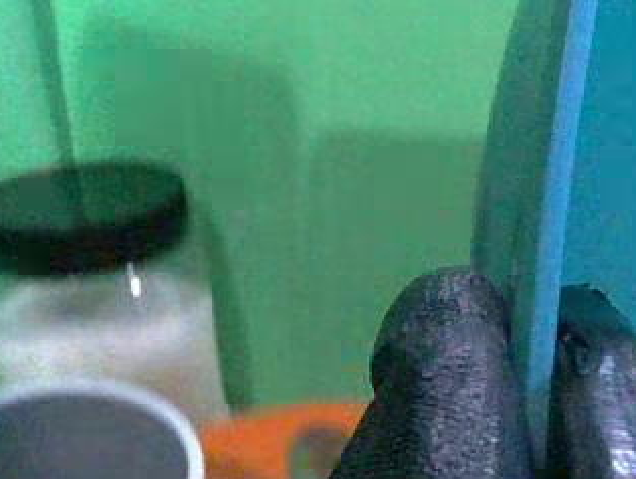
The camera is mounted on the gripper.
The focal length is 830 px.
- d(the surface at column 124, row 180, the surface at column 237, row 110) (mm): 66
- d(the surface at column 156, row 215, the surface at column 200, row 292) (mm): 55
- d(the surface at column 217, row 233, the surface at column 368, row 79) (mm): 122
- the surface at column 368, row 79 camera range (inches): 15.6
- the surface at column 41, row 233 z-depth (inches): 14.6
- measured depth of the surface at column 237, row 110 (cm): 42.7
